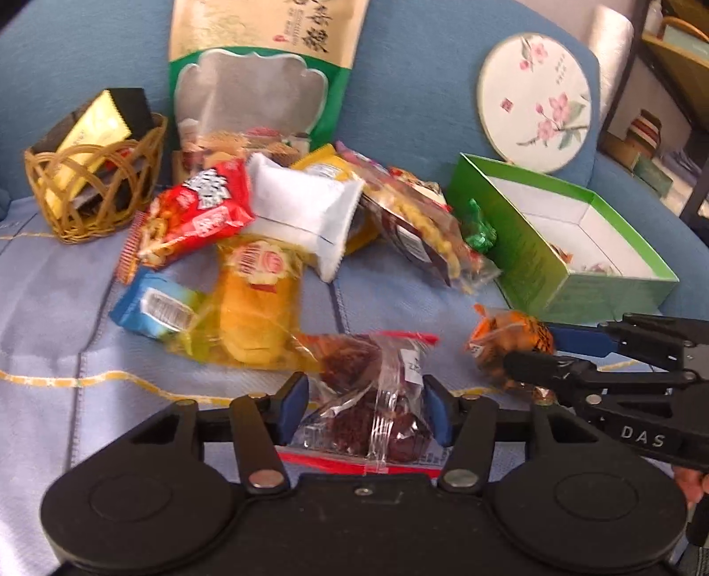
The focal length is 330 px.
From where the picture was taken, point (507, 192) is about 39.4 cm away.
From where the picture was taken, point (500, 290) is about 28.6 cm away.
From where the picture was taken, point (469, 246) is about 27.9 cm away.
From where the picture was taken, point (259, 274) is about 16.0 cm away.
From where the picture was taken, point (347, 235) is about 23.8 cm away.
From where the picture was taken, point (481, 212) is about 29.4 cm away.
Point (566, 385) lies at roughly 13.3 cm from the camera.
